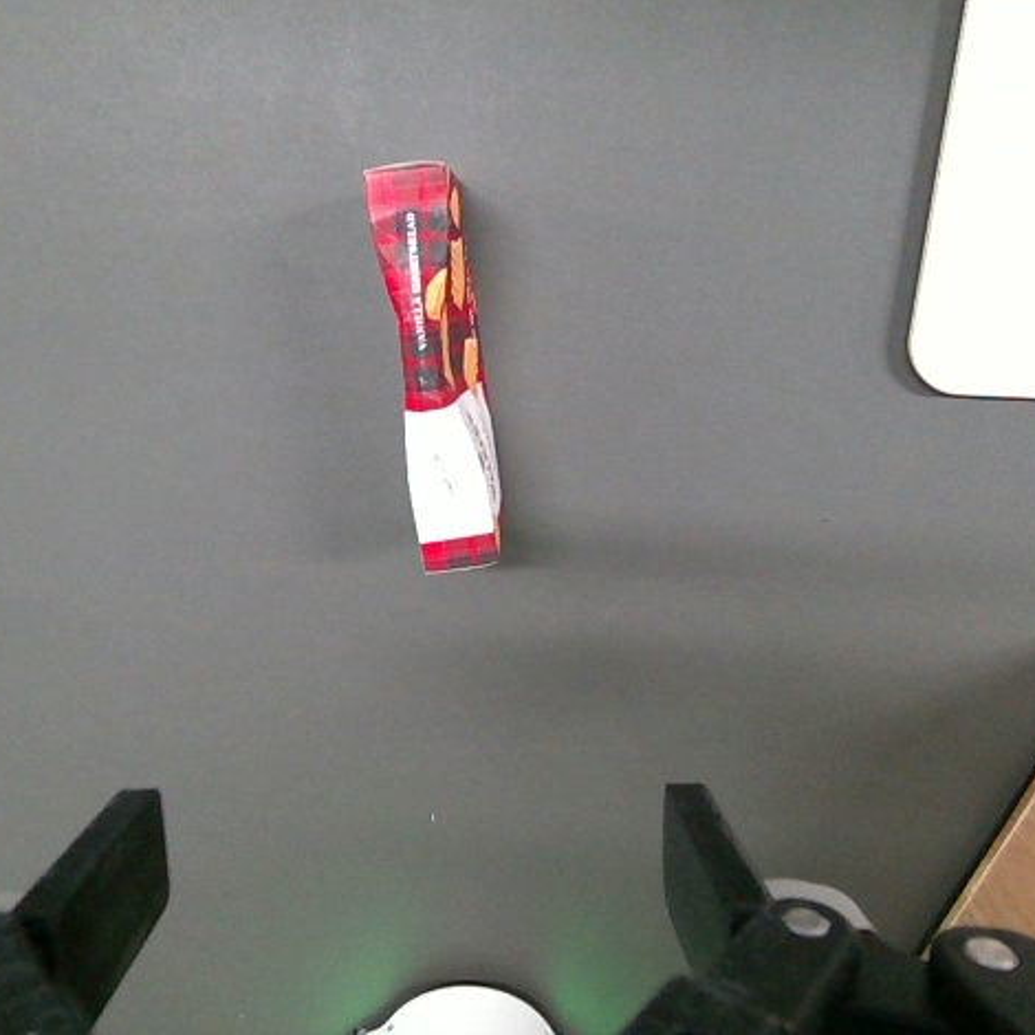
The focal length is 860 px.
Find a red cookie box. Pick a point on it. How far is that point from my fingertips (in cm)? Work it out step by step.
Where the fingertips would meet: pixel (407, 791), depth ~ 16.3 cm
Red cookie box: pixel (445, 371), depth ~ 45.9 cm
Forward = object depth - fingertip depth = 45.9 - 16.3 = 29.6 cm
Right of the fingertips ~ -0.1 cm
Down from the fingertips ~ -13.1 cm
Straight-line distance = sqrt(forward**2 + right**2 + down**2) = sqrt(29.6**2 + (-0.1)**2 + (-13.1)**2) = 32.4 cm
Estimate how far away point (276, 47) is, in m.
0.50
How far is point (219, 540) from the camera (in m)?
0.58
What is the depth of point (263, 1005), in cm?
67.7
